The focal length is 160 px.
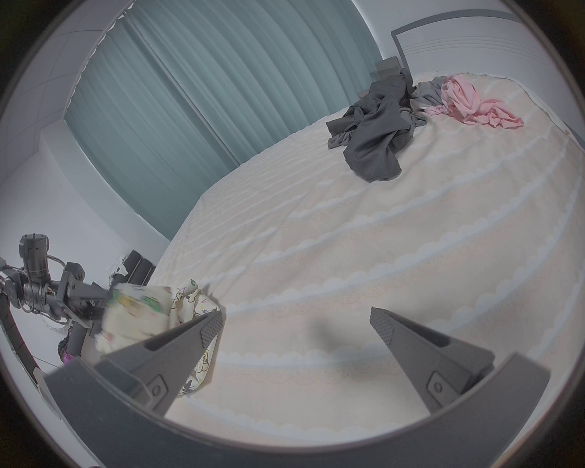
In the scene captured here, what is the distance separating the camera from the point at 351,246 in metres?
0.196

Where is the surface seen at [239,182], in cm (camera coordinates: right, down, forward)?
(-27.5, -27.1, 78.0)

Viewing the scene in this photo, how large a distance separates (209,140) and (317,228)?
5.205ft

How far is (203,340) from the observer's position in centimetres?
6.7

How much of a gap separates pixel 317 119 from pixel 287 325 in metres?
1.566

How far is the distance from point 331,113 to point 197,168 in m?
1.439

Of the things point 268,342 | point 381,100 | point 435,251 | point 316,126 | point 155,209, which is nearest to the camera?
point 435,251

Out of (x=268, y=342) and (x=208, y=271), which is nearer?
(x=268, y=342)

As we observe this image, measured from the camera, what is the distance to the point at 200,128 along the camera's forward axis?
3.863 ft

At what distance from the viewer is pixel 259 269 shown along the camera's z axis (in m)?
0.256

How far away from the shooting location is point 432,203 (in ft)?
0.544

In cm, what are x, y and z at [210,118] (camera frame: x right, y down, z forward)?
(-73.5, -104.4, 113.0)

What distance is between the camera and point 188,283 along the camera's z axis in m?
0.270

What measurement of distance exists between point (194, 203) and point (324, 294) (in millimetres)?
2048

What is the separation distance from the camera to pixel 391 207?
19.8 cm

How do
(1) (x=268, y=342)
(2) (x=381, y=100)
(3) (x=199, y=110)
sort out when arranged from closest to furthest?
(1) (x=268, y=342), (2) (x=381, y=100), (3) (x=199, y=110)

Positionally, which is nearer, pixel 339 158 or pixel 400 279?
pixel 400 279

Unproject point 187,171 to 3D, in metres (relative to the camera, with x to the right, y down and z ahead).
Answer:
(-1.142, -0.684, 1.456)

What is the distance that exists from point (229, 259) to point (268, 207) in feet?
0.521

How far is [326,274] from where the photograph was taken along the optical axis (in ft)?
0.622

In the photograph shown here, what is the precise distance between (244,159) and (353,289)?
159.4cm

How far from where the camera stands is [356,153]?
0.813 feet

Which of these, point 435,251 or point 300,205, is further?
point 300,205
